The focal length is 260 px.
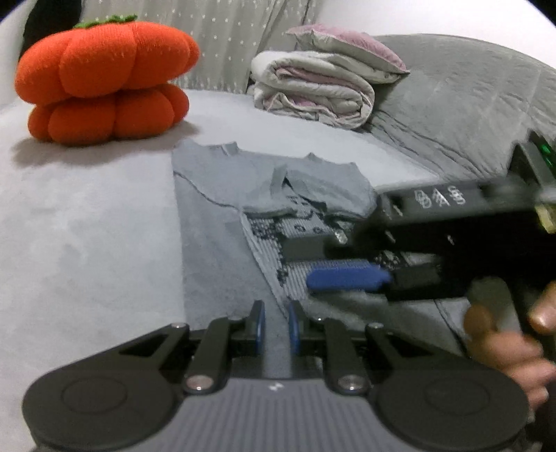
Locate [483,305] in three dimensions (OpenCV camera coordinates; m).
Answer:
(0.117, 0.033, 0.110)

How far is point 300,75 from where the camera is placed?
2.699 ft

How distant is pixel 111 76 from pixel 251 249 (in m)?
0.33

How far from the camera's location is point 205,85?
1840mm

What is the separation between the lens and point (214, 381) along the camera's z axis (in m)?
0.06

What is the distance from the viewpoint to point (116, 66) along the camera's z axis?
0.823ft

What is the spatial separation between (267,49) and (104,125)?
2104mm

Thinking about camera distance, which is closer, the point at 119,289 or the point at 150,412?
the point at 150,412

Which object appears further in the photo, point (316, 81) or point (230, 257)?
point (316, 81)

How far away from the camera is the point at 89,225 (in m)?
0.19

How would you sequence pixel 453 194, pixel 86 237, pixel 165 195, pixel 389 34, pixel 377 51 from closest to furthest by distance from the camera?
pixel 453 194, pixel 86 237, pixel 165 195, pixel 377 51, pixel 389 34

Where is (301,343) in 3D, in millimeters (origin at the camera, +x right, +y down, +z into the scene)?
(10, 39, 98)

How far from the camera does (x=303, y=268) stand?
0.672 ft

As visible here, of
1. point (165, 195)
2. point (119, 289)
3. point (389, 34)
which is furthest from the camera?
point (389, 34)

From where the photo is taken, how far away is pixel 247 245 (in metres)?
0.21

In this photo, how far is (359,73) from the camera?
2.805 feet

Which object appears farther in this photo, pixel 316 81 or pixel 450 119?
pixel 316 81

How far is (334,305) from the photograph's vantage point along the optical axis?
18.4 centimetres

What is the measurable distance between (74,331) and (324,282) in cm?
16.7

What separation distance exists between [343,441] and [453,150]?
92.5cm

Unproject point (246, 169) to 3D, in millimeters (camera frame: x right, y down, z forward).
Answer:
(-39, -102, 337)

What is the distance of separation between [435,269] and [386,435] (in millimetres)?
140

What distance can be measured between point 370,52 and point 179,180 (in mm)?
982
